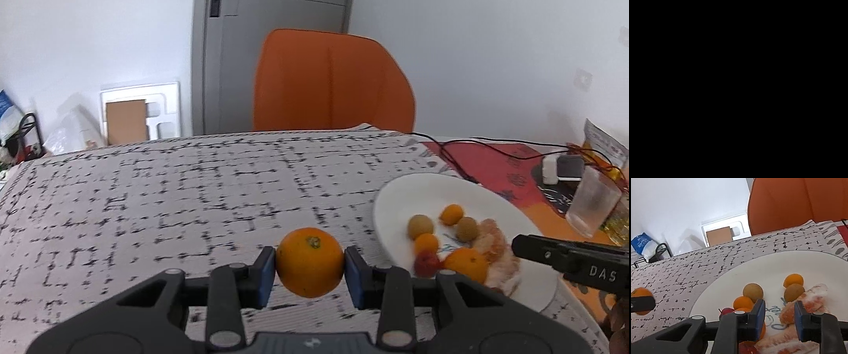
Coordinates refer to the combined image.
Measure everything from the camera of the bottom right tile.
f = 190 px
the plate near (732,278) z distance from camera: 282 millimeters.
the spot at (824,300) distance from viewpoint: 189 millimeters.
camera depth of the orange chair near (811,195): 660 millimeters.
